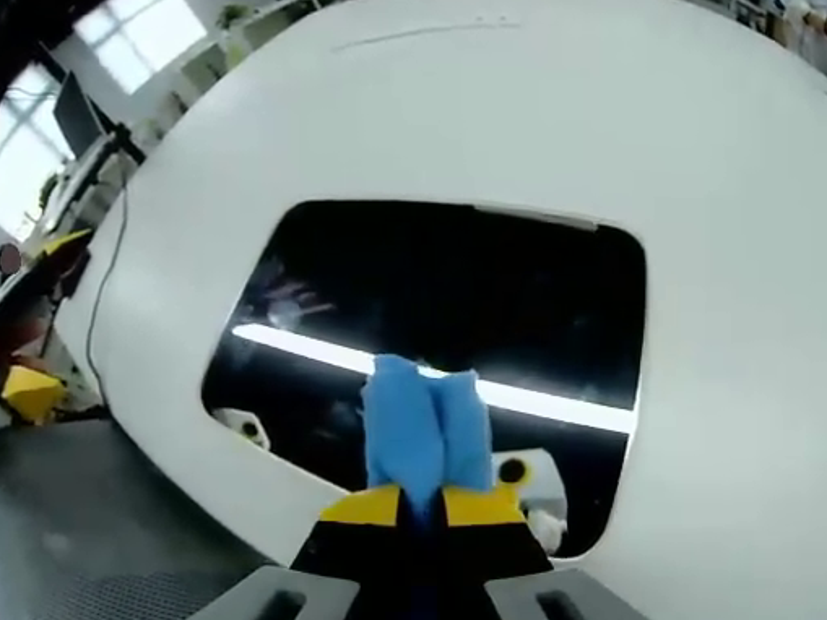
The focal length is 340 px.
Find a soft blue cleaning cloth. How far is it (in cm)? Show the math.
Location: (423, 429)
Edges: (365, 441), (492, 436)
Apparent span = sqrt((492 - 365)^2 + (441 - 436)^2) = 127 px
Real span: about 4.4 cm
Depth = focal length * real span / apparent span = 340 * 4.4 / 127 = 11.8 cm
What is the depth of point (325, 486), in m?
0.144
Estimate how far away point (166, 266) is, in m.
0.271
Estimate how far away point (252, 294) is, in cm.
20.4
